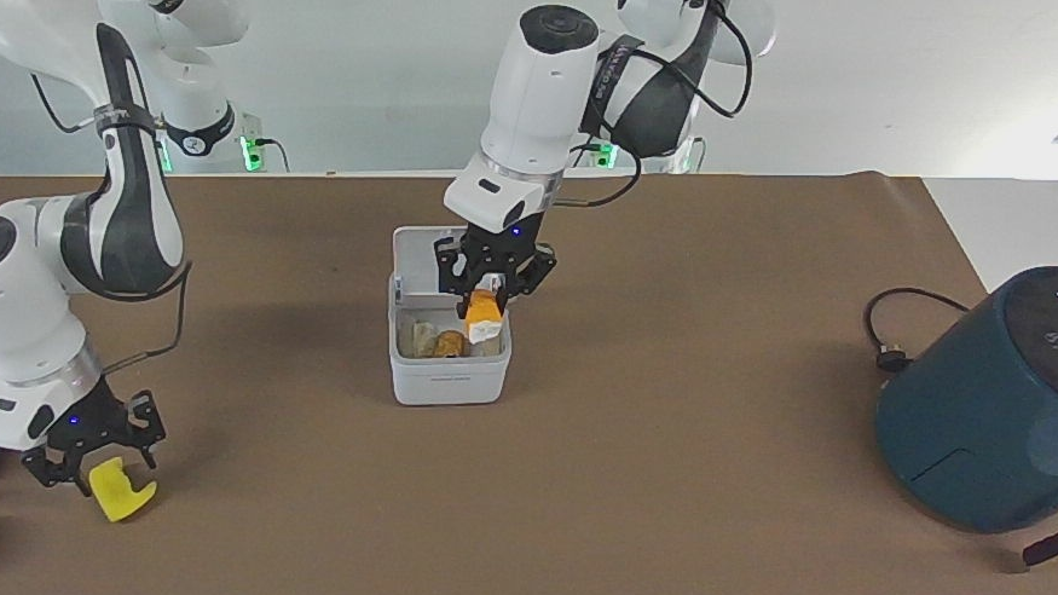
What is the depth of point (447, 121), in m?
1.951
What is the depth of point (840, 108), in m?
1.951
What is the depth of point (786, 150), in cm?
207.2
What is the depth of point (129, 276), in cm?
69.2
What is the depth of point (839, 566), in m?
0.877
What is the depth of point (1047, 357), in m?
0.747
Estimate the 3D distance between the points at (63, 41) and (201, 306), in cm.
45.9
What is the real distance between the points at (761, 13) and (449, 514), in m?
0.842
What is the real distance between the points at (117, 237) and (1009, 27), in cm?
209.9
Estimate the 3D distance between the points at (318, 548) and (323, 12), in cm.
126.1
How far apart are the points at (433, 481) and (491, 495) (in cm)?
7.4
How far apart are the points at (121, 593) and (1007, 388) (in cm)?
97.9
